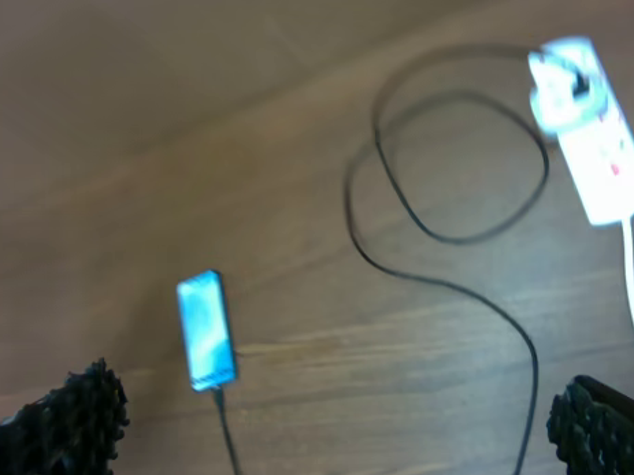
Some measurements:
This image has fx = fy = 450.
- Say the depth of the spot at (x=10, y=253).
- It's 37.1 inches away.
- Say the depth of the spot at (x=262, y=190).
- It's 26.2 inches away.
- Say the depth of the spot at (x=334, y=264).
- It's 22.8 inches away.
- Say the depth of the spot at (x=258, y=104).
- It's 28.0 inches away.
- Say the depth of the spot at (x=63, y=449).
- It's 3.1 inches away.
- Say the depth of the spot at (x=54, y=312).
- It's 32.7 inches away.
